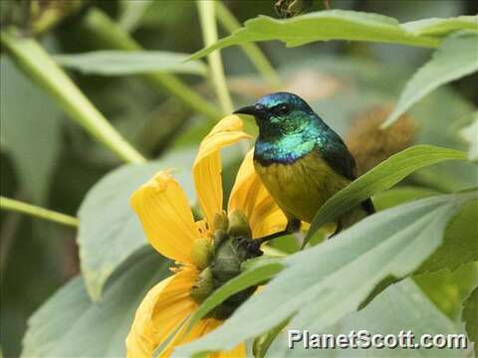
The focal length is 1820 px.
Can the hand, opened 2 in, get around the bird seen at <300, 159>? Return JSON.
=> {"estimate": true}
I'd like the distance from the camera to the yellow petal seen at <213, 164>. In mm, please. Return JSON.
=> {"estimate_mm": 650}
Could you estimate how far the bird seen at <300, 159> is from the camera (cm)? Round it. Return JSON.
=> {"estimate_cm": 69}
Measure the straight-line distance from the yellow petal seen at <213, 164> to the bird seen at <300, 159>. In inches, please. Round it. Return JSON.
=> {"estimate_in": 2}
